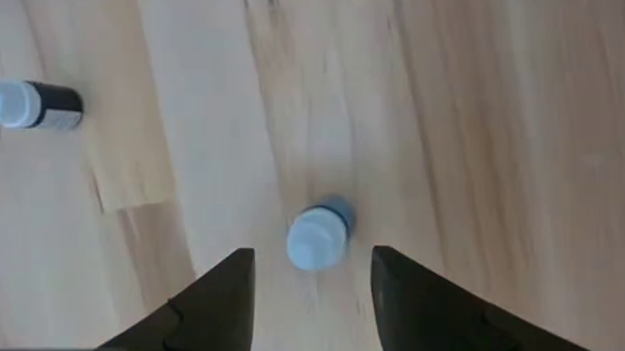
Depth estimate for the white cap near 317,235, please. A rough figure will do. Reply in plain English.
About 134 millimeters from the camera.
Estimate the distance between the camera and the spot at pixel 211,18. A rough figure will do. Reply in plain English.
Approximately 172 millimeters.
farther from camera: the dark-labelled dropper bottle near 22,104 or the spot at pixel 409,268? Reply in plain English.
The dark-labelled dropper bottle near 22,104 is farther.
camera to the spot at pixel 564,180 distance pls
A rough figure will do. Reply in plain English.
I'd say 152 millimeters.
How distant is the white cap near 317,235 from the dark-labelled dropper bottle near 22,104? A rough figure will do. Reply in plain English.
roughly 120 millimeters
